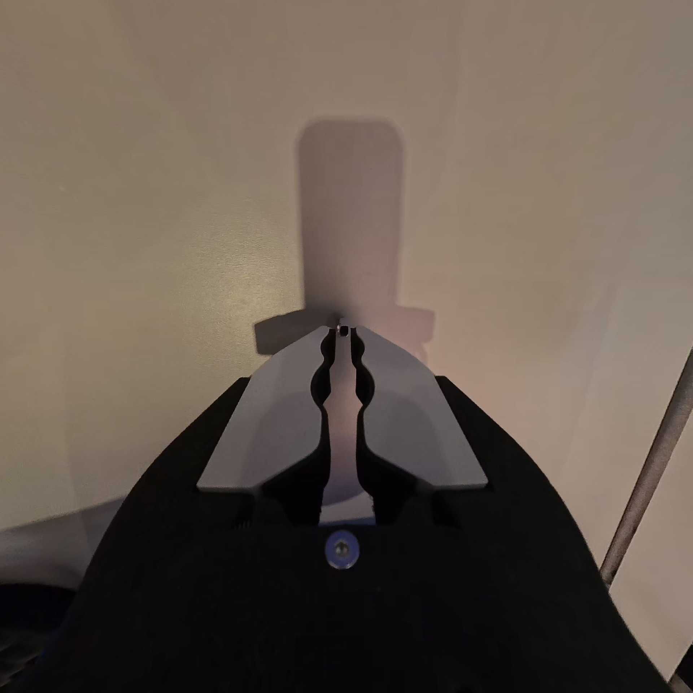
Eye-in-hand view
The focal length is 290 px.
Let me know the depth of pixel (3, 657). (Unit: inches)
Depth: 6.4 in.
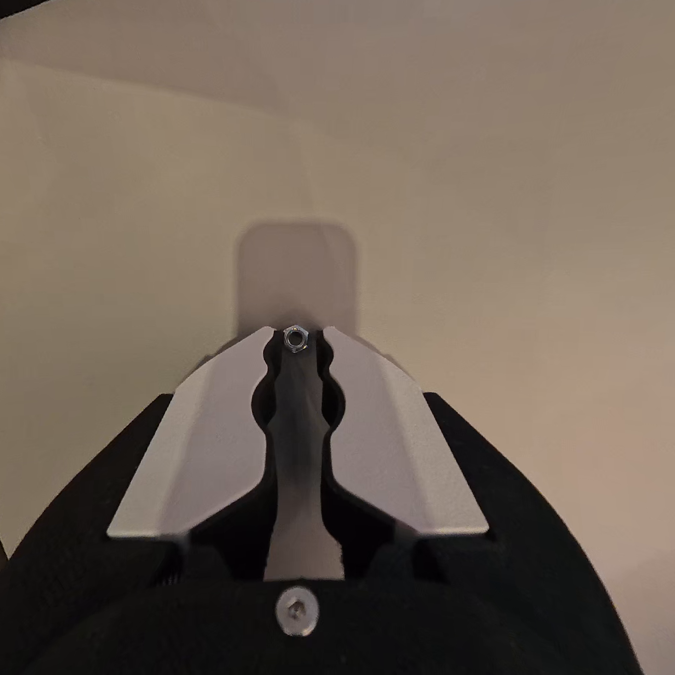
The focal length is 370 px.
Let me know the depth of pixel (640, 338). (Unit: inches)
Depth: 6.4 in.
